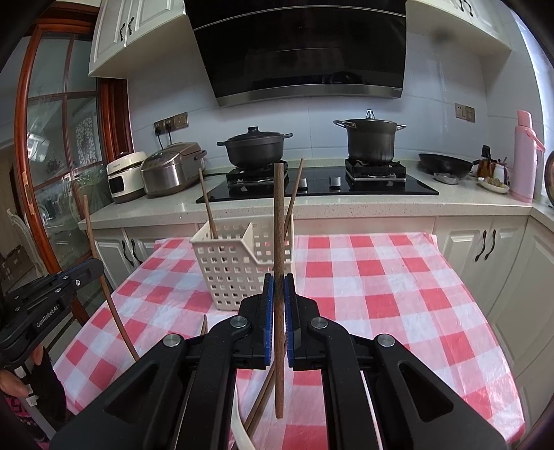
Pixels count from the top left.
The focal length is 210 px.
Taking the spot at (388, 239) as the reference, the spot at (118, 266) is farther away by 30.5 cm.
Of the spot at (416, 218) and the spot at (258, 348), the one sitting further away is the spot at (416, 218).
The camera is separated from the spot at (384, 199) by 52.7 cm.
The estimated distance from the spot at (375, 69) to the spot at (416, 218) is 69.6 cm.
